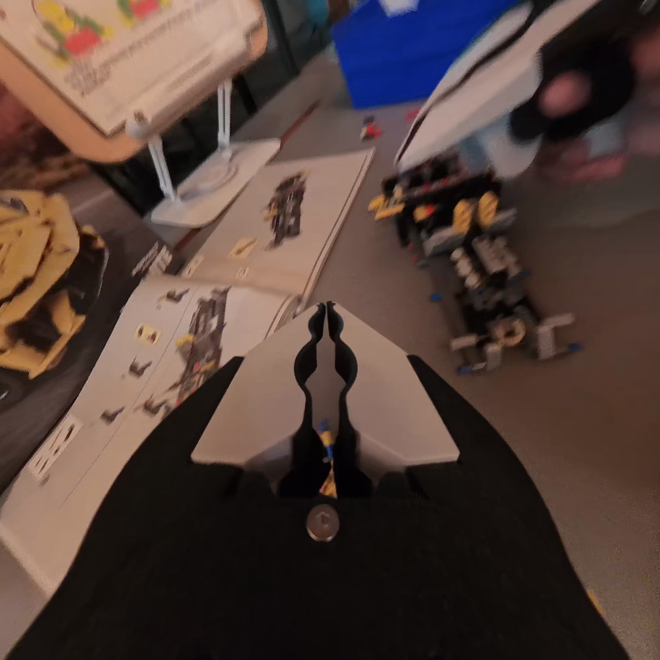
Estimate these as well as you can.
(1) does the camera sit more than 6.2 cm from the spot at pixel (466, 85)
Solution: Yes
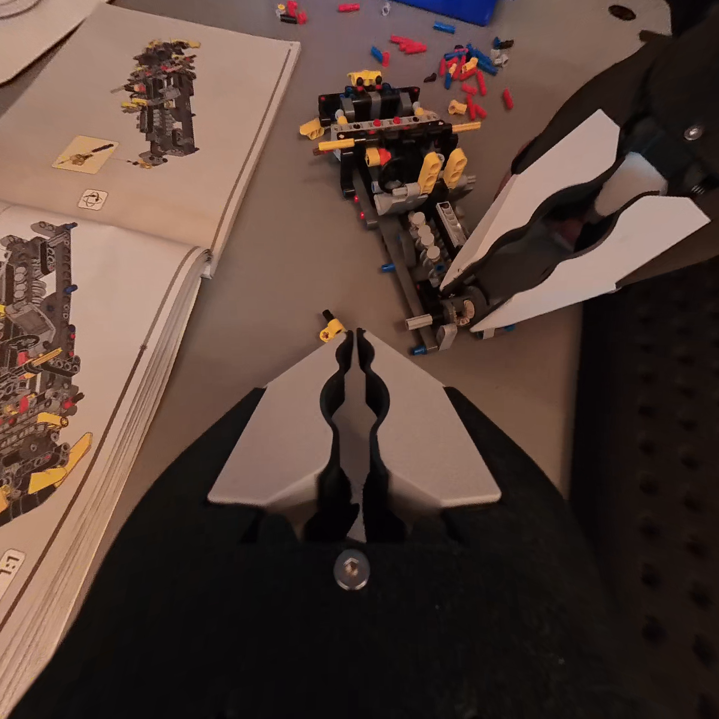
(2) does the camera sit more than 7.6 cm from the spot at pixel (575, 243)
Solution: Yes
